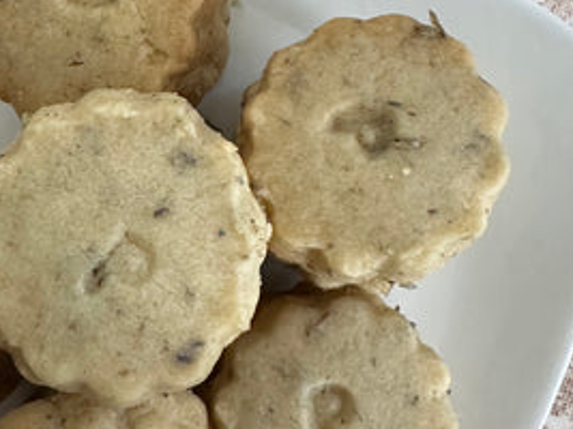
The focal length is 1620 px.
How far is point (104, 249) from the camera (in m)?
0.332
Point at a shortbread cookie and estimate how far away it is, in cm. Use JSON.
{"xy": [114, 247], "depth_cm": 33.3}
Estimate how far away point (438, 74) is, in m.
0.355
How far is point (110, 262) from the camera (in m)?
0.332
